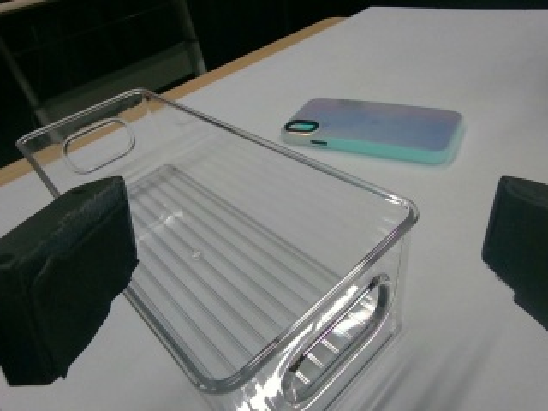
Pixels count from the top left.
pixel of the bin	(245, 257)
pixel of the phone	(377, 129)
